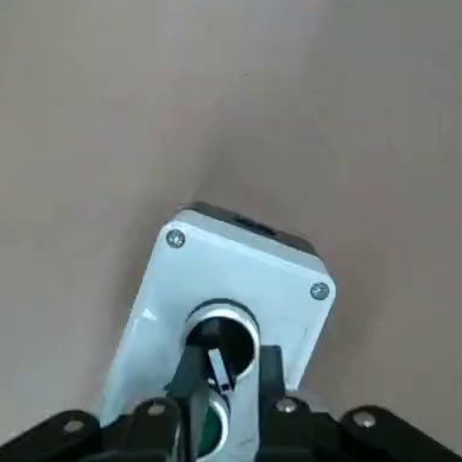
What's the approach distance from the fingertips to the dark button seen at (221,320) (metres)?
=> 0.009
